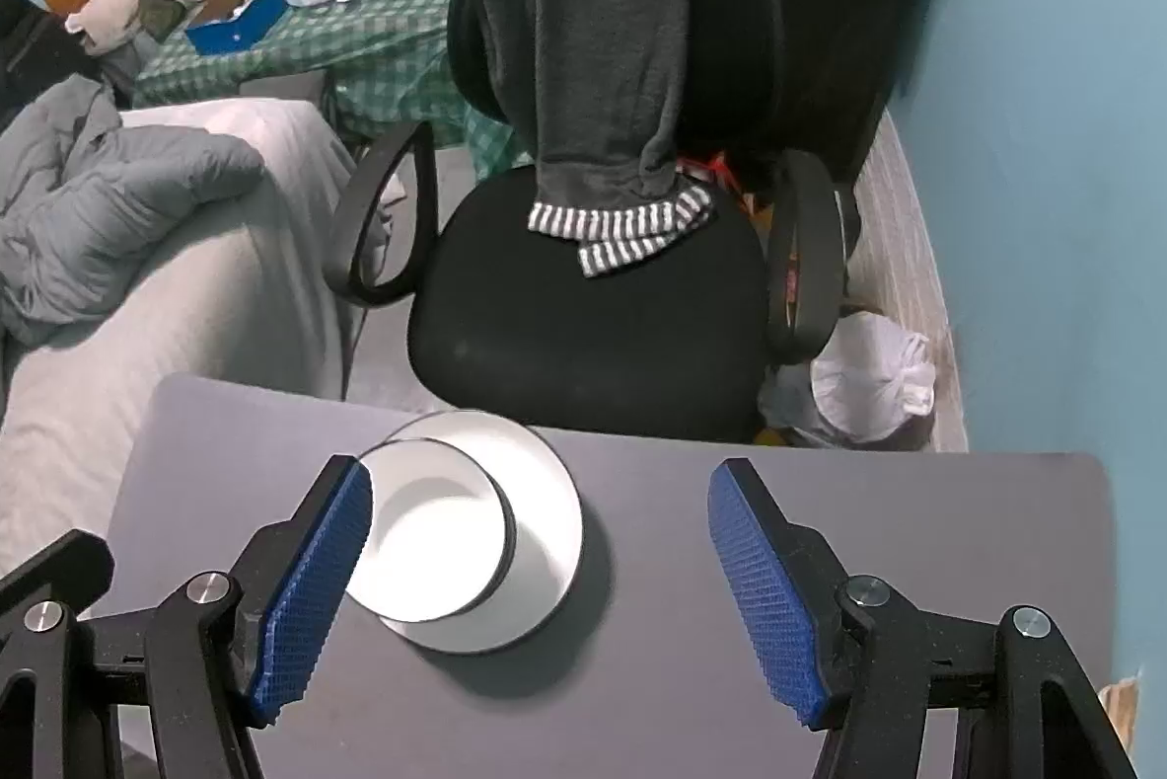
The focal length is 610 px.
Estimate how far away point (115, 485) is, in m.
0.76
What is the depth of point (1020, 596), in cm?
34.4
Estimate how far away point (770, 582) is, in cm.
8.9
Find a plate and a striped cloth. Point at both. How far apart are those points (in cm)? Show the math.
Plate: pixel (547, 511), depth ≈ 39.5 cm
Striped cloth: pixel (628, 235), depth ≈ 78.2 cm
Gap across the image ≈ 26.2 cm
Depth gap = 78.2 - 39.5 = 38.7 cm
Distance = sqrt(gap across the image^2 + depth gap^2) = sqrt(26.2^2 + 38.7^2) = 46.7 cm
